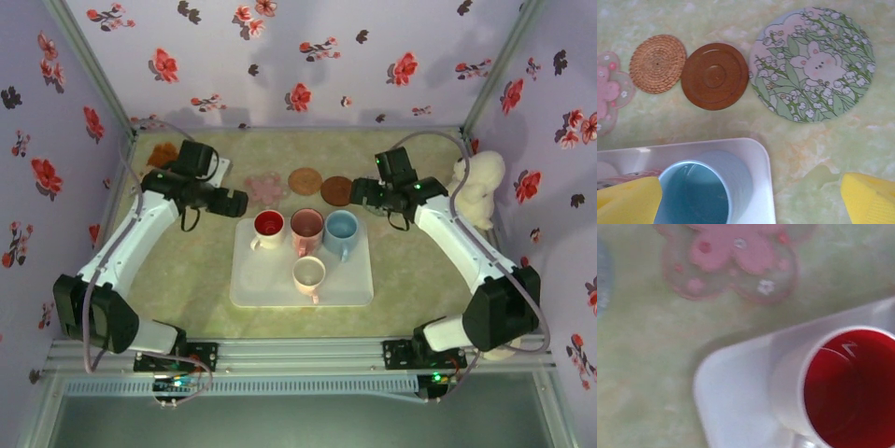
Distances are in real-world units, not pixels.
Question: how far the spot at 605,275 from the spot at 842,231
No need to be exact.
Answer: About 0.22 m apart.

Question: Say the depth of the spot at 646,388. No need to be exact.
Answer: 0.27 m.

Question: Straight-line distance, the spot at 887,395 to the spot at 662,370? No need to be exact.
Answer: roughly 0.18 m

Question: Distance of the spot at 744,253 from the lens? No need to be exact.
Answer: It's roughly 0.30 m from the lens.

